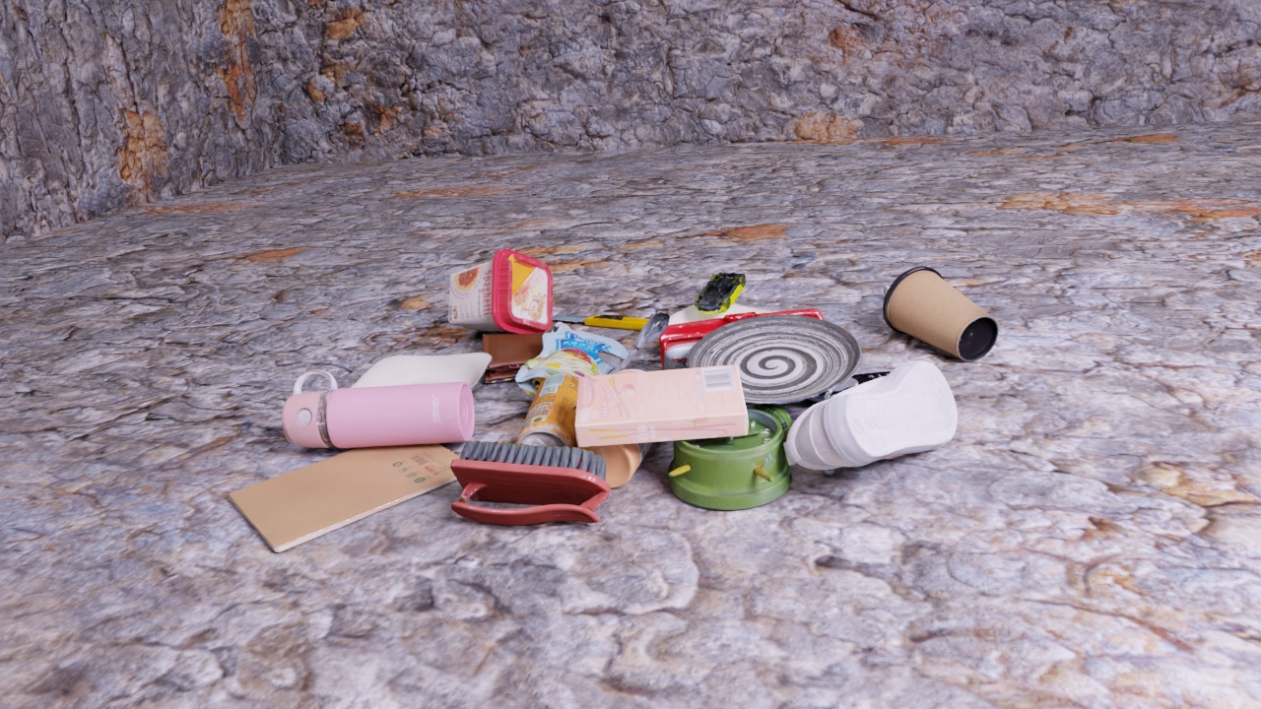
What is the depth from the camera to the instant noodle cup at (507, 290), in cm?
129.2
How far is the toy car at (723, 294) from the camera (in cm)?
124.4
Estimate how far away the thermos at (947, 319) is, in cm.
112.2
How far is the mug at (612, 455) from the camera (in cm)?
90.4
